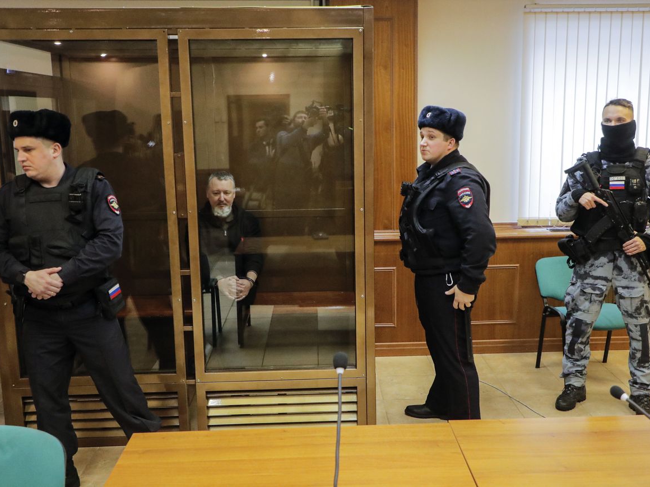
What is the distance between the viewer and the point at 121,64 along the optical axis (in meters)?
2.77

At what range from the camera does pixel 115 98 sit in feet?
9.33

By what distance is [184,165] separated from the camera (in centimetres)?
272

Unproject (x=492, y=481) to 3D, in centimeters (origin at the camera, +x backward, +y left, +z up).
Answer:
(-142, -40, -57)

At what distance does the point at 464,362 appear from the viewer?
9.33 feet

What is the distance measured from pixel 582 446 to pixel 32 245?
213 centimetres

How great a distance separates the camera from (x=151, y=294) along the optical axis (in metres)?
3.00

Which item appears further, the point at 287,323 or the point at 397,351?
the point at 397,351

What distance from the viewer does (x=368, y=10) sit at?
262 cm

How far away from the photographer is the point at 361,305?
2837mm

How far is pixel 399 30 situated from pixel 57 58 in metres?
2.07

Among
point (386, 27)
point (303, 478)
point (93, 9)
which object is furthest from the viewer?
point (386, 27)

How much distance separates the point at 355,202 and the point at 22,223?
1.43m

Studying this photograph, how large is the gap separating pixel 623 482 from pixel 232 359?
6.34 ft

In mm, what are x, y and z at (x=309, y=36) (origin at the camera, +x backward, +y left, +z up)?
(-2643, 71, 923)

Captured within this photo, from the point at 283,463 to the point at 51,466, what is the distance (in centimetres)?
58

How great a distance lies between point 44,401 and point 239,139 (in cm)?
145

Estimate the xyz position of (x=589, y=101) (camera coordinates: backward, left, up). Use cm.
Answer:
(-401, -179, 97)

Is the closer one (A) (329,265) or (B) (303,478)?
(B) (303,478)

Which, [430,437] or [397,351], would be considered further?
[397,351]

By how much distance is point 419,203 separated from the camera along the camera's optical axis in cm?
281

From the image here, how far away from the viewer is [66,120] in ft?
8.21

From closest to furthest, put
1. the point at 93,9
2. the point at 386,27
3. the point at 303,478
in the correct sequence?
the point at 303,478 < the point at 93,9 < the point at 386,27
